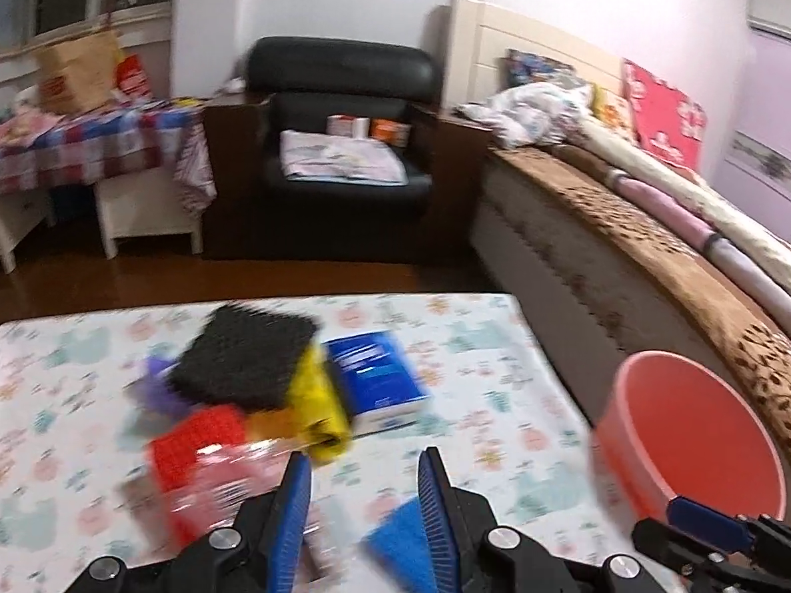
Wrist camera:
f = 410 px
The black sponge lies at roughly 25.1 centimetres from the camera.
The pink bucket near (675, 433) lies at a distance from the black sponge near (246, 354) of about 44.7 centimetres.
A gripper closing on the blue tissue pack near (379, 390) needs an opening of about 5.3 centimetres.
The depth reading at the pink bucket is 35.9 centimetres.
